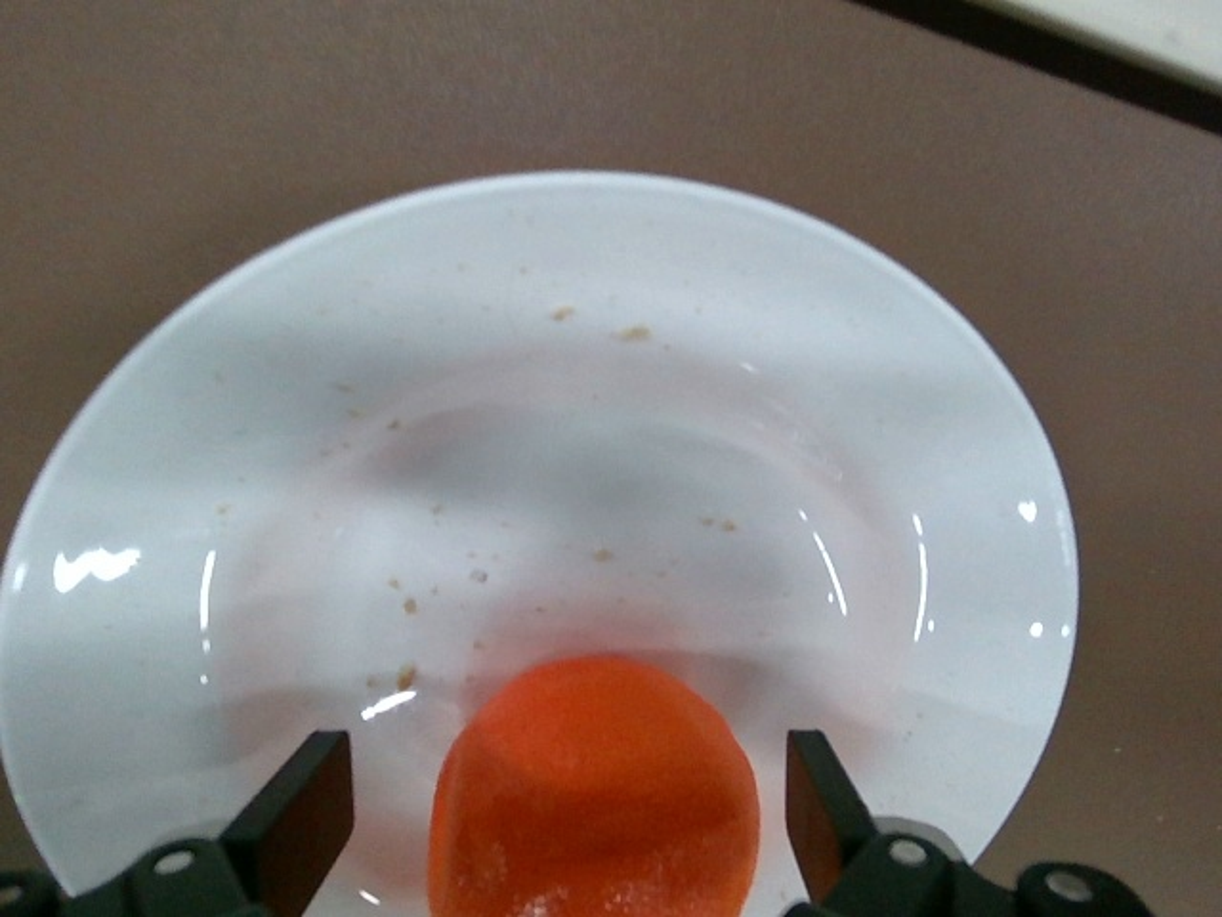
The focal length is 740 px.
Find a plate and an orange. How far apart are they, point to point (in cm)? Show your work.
Plate: pixel (172, 480), depth ≈ 13.9 cm
Orange: pixel (594, 789), depth ≈ 14.1 cm
Offset in the image plane ≈ 9.9 cm
Depth offset = 14.1 − 13.9 = 0.2 cm
Total distance = √(offset in the image plane² + depth offset²) = √(9.9² + 0.2²) = 9.9 cm
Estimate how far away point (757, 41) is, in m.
0.147
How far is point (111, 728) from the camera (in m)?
0.153
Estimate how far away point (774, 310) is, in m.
0.147
